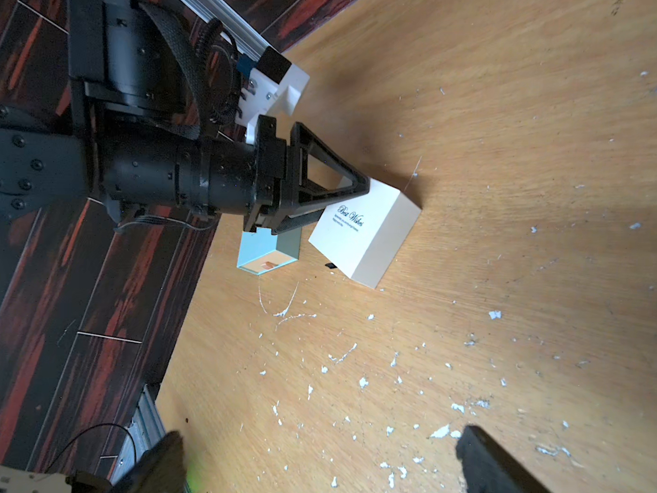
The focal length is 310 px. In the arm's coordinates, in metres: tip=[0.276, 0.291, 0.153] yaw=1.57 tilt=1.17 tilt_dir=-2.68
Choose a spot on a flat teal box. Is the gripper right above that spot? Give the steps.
Flat teal box: pixel (267, 255)
Going straight down, the gripper lands at: (495, 451)
Offset right in the image ≈ -0.203 m
Offset up in the image ≈ 0.197 m
Image right, in the arm's axes = (cos(yaw), sin(yaw)) = (cos(1.57), sin(1.57)) = (0.001, 1.000)
Image up, in the arm's axes = (-sin(yaw), cos(yaw)) = (-1.000, 0.001)
Move = offset right × image right + offset up × image up = -0.203 × (0.001, 1.000) + 0.197 × (-1.000, 0.001) = (-0.197, -0.203) m
New position = tip + move = (0.276, 0.291) + (-0.197, -0.203) = (0.079, 0.088) m
Distance to move = √((-0.197)² + (-0.203)²) = 0.283 m
Lined up (within 0.02 m)? 0.283 ≥ 0.02, so no
